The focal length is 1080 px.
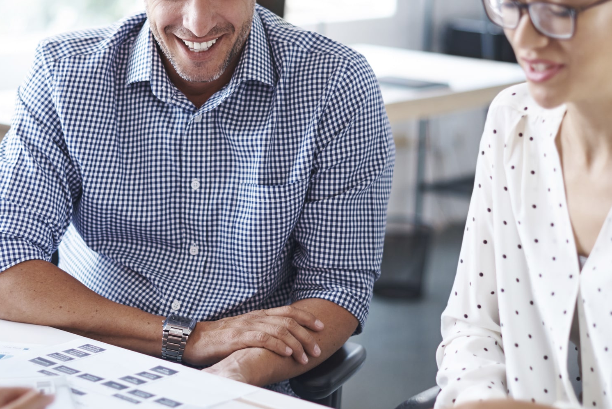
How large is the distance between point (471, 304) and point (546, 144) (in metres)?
0.24

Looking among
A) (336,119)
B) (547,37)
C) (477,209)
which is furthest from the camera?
(336,119)

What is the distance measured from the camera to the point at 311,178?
1824mm

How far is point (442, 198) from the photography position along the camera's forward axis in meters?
5.47

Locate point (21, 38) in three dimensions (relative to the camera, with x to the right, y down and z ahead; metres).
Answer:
(-1.06, -0.62, 3.97)

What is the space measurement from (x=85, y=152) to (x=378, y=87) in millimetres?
512

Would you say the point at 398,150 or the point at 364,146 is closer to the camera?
the point at 364,146

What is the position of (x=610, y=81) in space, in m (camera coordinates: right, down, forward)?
(0.37, -0.15, 1.34)

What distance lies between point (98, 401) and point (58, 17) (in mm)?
3123

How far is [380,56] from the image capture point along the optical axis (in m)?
4.13

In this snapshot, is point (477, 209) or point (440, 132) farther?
point (440, 132)

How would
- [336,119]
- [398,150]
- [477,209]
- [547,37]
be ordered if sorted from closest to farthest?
[547,37] < [477,209] < [336,119] < [398,150]

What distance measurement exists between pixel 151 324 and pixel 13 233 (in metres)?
0.28

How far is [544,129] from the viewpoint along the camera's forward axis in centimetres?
152

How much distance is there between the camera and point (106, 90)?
183 cm

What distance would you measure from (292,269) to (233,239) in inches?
5.2

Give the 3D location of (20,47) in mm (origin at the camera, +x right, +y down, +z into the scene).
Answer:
(-1041, -572, 3874)

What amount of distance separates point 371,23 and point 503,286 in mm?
3747

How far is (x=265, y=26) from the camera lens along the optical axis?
6.27ft

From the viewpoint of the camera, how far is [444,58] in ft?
13.5

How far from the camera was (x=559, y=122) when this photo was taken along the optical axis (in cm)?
151

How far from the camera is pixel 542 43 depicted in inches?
51.4

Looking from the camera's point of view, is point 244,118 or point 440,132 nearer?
point 244,118
